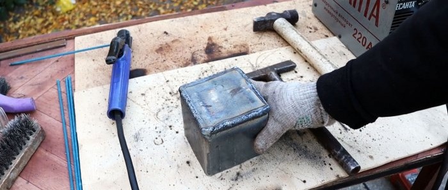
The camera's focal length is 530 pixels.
the white knit glove @ (x=289, y=110) depth from viewpoint - 36.1 inches.
the white knit glove @ (x=289, y=110) / the blue electrode holder handle @ (x=119, y=72) distance - 14.0 inches.
width (the blue electrode holder handle @ (x=119, y=72)) - 1.3 inches.
breadth of the white knit glove @ (x=289, y=110) - 3.7 inches.
nearer the camera, the welded metal box @ (x=223, y=119) or the blue welding rod @ (x=56, y=54) - The welded metal box.
